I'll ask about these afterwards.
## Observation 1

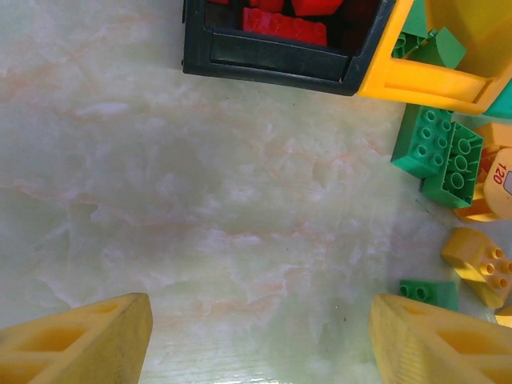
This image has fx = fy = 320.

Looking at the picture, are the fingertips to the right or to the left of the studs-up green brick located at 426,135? Left.
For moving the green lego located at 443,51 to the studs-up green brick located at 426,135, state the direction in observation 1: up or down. Down.
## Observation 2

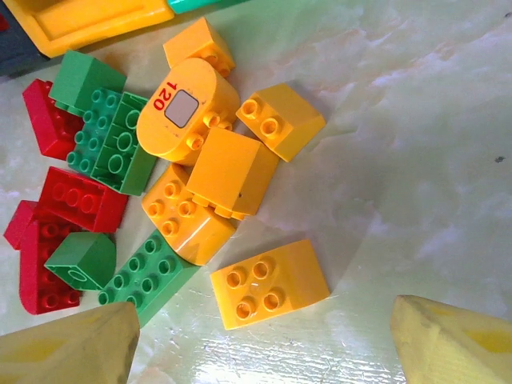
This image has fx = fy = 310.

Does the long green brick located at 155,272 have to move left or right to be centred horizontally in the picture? Right.
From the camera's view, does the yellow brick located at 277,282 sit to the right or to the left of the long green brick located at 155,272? Right.
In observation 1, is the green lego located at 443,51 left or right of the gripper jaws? Right.
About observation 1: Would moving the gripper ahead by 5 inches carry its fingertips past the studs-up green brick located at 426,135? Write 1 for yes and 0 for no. 0
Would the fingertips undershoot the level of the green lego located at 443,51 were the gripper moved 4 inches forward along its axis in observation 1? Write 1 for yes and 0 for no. 1
